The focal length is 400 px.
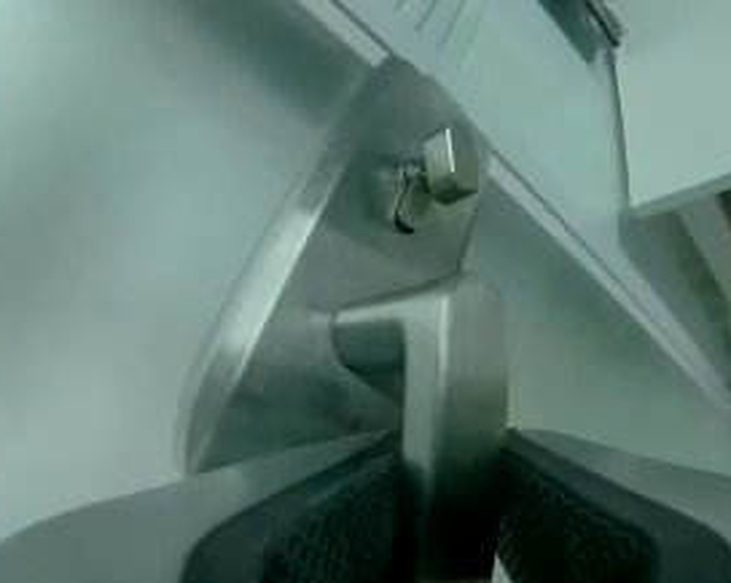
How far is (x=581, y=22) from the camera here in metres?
0.499

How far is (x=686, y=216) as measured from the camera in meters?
0.378

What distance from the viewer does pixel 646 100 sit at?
40.3cm

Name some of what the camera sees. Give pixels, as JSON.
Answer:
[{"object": "small lock knob", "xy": [439, 184]}, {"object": "handle", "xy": [450, 380]}]

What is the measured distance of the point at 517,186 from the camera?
24.5 cm

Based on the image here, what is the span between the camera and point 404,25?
0.674 ft

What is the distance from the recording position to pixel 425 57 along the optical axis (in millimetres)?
211

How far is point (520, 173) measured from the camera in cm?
24.8

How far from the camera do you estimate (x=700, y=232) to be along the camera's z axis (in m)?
0.388
